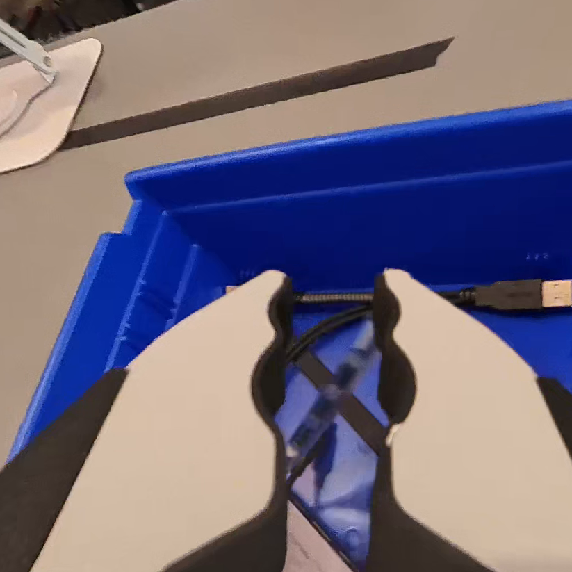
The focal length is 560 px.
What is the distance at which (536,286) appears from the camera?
251mm

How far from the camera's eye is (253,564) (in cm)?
7.0

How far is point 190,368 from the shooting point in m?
0.096

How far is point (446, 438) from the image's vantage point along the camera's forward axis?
79mm

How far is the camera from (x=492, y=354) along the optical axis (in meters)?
0.096
